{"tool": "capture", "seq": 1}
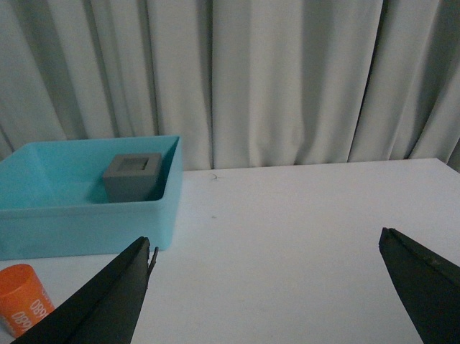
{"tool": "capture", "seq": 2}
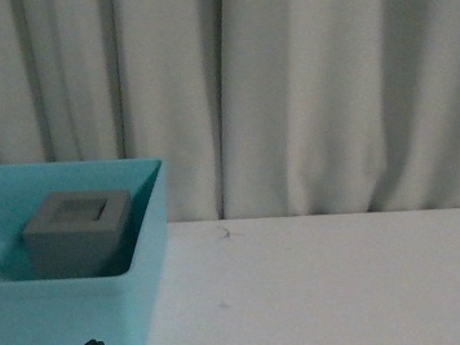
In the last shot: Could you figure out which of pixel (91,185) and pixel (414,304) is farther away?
pixel (91,185)
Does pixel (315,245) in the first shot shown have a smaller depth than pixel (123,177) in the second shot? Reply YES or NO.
YES
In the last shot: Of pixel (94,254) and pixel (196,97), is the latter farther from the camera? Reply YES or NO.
YES
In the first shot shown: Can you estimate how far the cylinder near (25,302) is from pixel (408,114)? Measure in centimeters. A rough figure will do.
75
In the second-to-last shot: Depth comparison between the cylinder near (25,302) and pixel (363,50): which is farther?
pixel (363,50)
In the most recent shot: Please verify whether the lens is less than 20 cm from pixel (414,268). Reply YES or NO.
NO
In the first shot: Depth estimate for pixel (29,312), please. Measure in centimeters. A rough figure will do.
32
